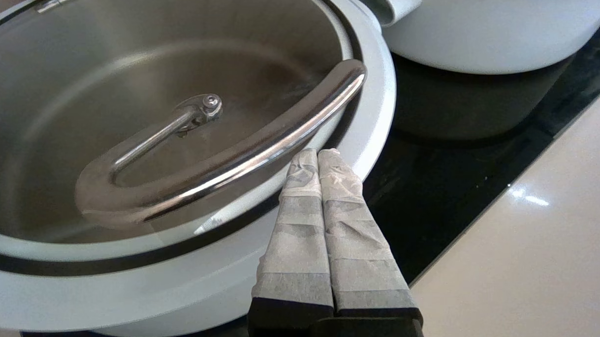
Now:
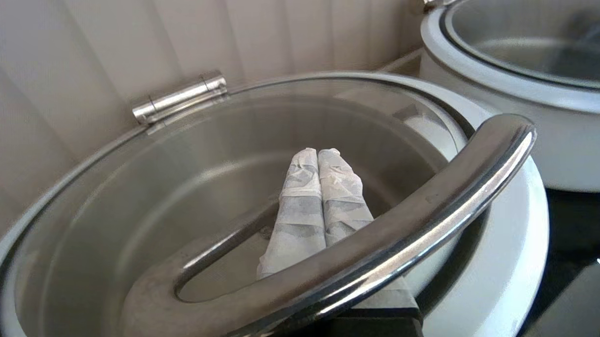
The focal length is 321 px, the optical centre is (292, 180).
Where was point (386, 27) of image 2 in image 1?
out of view
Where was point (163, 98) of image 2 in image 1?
out of view
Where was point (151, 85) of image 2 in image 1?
out of view
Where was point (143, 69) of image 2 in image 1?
out of view
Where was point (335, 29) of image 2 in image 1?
out of view
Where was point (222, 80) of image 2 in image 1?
out of view
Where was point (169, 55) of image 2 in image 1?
out of view
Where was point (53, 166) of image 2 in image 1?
out of view
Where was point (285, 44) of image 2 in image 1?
out of view
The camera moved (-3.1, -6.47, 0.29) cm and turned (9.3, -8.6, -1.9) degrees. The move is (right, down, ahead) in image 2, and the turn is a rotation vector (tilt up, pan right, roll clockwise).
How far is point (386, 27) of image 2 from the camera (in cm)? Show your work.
In image 1: out of view, so can't triangulate
Estimated depth ≈ 55.6 cm
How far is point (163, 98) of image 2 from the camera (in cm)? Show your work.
In image 1: out of view, so can't triangulate
Estimated depth ≈ 35.4 cm
